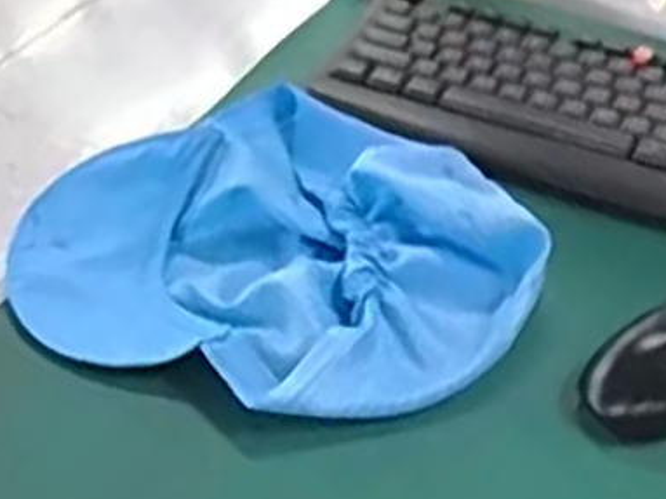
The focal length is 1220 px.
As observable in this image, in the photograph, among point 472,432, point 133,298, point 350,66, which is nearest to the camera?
point 472,432

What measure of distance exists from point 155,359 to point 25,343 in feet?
0.195

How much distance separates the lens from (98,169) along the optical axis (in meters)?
0.645

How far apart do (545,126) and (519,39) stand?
0.090 metres

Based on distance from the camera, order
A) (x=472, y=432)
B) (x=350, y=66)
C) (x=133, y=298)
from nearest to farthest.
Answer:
(x=472, y=432) → (x=133, y=298) → (x=350, y=66)

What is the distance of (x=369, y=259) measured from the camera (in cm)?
60.1

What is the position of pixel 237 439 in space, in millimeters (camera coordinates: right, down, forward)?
(-42, 85, 552)

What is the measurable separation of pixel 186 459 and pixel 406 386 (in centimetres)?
10.3

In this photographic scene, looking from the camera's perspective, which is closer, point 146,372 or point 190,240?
point 146,372

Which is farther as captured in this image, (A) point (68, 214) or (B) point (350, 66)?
(B) point (350, 66)

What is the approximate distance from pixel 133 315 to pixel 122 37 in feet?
6.038

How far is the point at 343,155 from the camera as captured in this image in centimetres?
67.6

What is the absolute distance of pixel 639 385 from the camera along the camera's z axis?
555 mm

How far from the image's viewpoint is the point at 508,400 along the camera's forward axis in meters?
0.563

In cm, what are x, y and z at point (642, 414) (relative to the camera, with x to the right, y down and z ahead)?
(14.2, 7.6, 55.0)

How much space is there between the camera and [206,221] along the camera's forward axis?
0.640 meters

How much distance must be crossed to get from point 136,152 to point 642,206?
0.894 feet

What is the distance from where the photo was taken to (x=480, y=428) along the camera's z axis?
1.814 feet

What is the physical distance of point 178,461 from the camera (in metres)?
0.548

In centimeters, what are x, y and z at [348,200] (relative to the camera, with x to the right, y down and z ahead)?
(0.9, -2.5, 63.9)

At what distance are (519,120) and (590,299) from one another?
0.471ft

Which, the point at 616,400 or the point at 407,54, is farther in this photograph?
the point at 407,54

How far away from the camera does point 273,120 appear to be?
676mm
